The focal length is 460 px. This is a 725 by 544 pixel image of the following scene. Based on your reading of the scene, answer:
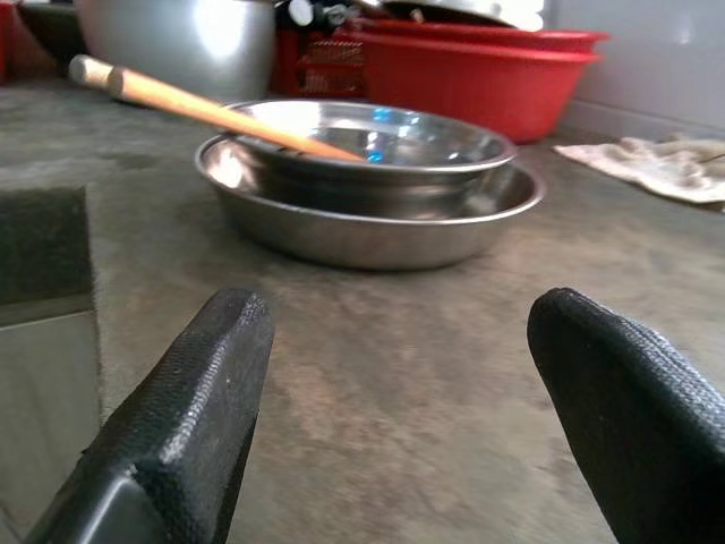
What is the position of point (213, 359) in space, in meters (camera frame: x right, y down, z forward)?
(-0.023, 0.014, 0.068)

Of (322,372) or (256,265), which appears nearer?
(322,372)

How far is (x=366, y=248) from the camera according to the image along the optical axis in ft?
0.653

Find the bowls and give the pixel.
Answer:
(369, 170)

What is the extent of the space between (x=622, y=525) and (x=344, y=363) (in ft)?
0.328

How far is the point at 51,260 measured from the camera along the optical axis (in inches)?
11.48

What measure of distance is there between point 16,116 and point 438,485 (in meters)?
0.488

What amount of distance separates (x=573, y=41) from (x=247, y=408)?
47.1cm

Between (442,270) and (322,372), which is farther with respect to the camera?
(442,270)

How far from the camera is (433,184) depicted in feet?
0.684

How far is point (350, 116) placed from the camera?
31.3 centimetres

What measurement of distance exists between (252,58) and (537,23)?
0.973 feet

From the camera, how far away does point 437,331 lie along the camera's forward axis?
7.11 inches

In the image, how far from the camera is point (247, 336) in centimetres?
8.2

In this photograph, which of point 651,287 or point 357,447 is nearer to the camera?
point 357,447

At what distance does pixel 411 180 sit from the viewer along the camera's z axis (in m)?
0.202

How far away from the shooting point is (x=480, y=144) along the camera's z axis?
0.273 m

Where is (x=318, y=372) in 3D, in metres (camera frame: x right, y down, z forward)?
(-0.015, 0.035, 0.154)
